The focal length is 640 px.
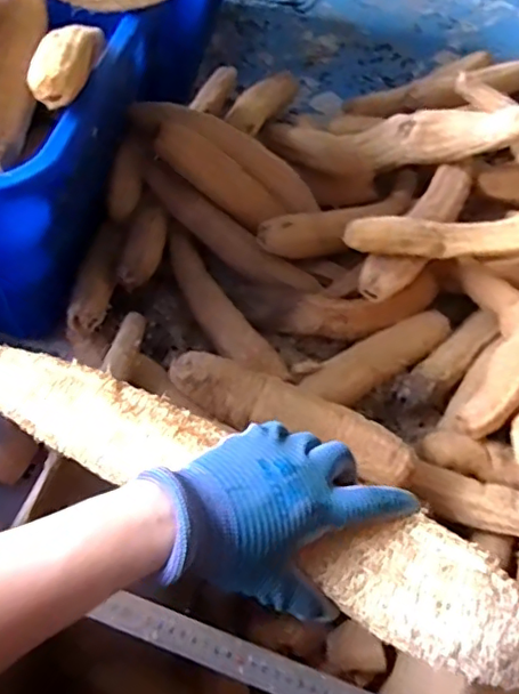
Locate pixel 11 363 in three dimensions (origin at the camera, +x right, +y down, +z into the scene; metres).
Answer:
(-0.200, 0.013, 0.505)

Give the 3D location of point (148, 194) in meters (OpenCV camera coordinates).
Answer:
(-0.188, -0.259, 1.064)

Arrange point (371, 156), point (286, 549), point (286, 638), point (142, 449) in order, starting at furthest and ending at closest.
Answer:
point (371, 156) > point (286, 638) > point (142, 449) > point (286, 549)

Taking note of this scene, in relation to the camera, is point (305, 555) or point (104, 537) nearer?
point (104, 537)

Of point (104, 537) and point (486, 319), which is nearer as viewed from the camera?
point (104, 537)

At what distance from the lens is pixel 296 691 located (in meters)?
0.52

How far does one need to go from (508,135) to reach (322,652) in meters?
0.78

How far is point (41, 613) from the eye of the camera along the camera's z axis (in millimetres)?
325

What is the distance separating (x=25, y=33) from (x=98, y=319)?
0.40 metres

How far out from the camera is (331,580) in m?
0.39

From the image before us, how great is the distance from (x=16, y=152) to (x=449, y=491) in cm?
70.0

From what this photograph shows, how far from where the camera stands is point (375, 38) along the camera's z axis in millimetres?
1609

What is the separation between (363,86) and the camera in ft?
4.84

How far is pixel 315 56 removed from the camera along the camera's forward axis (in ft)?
5.01

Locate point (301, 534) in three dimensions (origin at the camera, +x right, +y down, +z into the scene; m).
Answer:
(0.023, 0.105, 0.371)

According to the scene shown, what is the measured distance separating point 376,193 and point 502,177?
220 millimetres

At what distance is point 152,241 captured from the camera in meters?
1.04

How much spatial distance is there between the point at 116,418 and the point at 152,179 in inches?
27.15

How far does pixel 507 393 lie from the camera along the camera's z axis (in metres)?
0.92

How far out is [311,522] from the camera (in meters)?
0.37

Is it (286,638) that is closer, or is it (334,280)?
(286,638)

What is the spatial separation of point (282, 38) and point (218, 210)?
0.76 metres

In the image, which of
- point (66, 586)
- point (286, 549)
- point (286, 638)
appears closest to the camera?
point (66, 586)
